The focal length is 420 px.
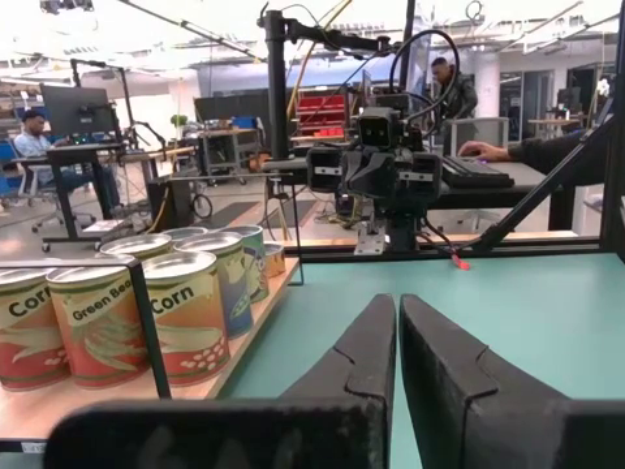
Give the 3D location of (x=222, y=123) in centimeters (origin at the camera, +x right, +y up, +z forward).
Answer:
(-104.2, 130.5, 509.4)

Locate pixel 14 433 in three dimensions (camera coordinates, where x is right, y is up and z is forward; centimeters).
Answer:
(-22.0, -14.8, 33.6)

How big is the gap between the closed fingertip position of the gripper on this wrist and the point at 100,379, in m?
0.35

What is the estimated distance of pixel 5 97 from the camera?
5063 mm

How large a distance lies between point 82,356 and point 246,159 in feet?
16.73

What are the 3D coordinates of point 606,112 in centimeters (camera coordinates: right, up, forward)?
(46.1, 19.2, 61.4)

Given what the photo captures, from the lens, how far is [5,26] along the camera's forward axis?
4706mm

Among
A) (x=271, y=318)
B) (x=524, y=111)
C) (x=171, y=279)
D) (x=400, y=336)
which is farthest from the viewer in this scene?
(x=524, y=111)

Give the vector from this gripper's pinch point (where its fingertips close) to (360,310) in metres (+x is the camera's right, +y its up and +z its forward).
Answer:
(0.043, -0.082, 0.456)

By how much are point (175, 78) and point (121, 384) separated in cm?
526.3

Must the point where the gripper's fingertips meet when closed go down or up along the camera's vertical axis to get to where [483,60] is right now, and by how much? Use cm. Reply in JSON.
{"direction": "up", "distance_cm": 186.2}

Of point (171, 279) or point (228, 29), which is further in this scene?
point (228, 29)

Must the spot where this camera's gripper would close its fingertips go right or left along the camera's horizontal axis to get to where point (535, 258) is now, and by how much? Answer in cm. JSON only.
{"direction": "right", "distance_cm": 35.1}

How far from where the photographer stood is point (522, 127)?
4550mm

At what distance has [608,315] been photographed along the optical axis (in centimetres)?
47.3

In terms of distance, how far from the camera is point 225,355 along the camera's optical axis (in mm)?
389

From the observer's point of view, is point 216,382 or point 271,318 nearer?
point 216,382

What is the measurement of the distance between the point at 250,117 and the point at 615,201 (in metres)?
4.94

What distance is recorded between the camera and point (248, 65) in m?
5.07

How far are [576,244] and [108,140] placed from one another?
168.24 inches

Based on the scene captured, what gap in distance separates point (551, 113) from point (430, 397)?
531.7cm

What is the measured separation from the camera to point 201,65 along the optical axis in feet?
16.51

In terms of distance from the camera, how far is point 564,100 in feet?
14.26

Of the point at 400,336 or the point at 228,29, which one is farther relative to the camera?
the point at 228,29

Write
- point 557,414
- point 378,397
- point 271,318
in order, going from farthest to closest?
point 271,318 → point 378,397 → point 557,414

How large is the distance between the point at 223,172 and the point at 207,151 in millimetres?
306

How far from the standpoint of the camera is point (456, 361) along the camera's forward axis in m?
0.07
